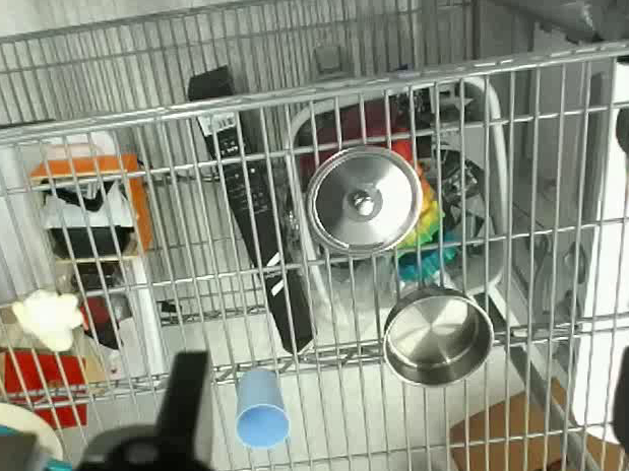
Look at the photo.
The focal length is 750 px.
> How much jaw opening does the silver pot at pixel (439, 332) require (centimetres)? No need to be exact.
10 centimetres
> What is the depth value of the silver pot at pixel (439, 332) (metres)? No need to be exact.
0.67 metres
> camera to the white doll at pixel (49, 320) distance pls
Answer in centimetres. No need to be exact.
62 centimetres
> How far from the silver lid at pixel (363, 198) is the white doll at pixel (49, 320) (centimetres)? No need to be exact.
28 centimetres
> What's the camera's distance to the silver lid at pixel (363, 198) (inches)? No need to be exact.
24 inches
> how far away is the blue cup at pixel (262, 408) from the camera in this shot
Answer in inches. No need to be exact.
26 inches
